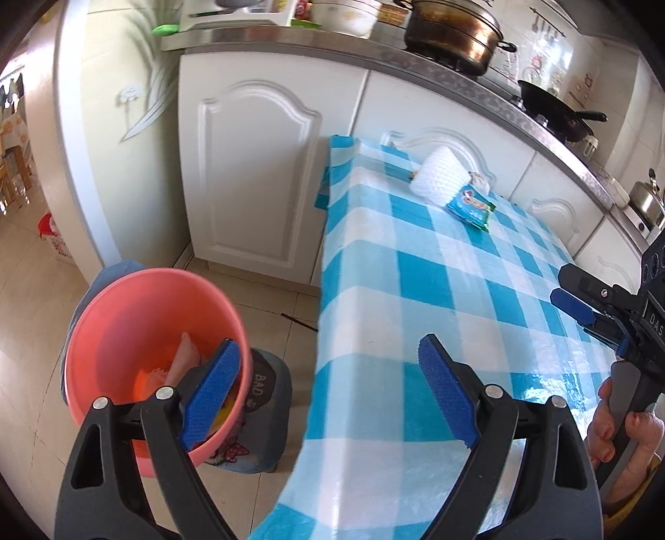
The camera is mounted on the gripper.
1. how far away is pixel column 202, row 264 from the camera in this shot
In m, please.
0.863 m.
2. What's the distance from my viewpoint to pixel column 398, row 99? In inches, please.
15.3 in.
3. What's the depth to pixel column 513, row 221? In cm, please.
40.5 cm.
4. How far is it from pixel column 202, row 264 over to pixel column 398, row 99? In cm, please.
82.0 cm.
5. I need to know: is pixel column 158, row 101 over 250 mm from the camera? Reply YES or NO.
YES.
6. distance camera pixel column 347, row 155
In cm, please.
40.1 cm.
